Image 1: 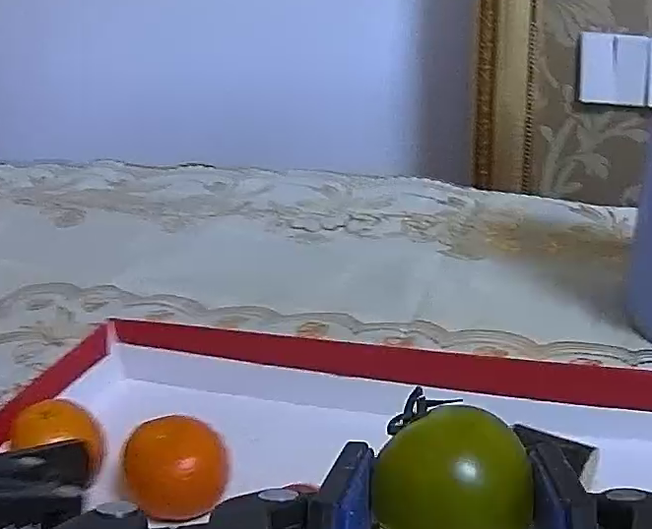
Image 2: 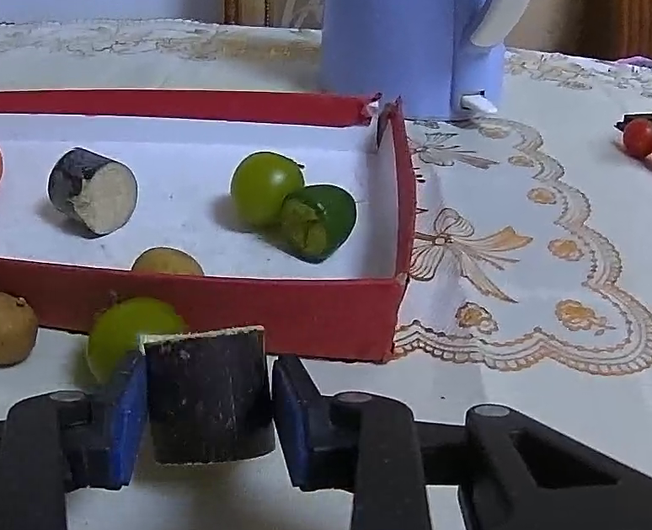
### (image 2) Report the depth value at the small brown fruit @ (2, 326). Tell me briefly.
Approximately 198 millimeters.

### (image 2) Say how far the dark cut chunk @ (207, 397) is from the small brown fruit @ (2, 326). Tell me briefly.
I'd say 115 millimeters.

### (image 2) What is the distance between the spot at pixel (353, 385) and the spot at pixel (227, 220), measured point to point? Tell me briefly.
Estimated: 124 millimeters.

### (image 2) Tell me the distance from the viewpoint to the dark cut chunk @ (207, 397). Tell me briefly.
The dark cut chunk @ (207, 397) sits about 124 millimeters away.

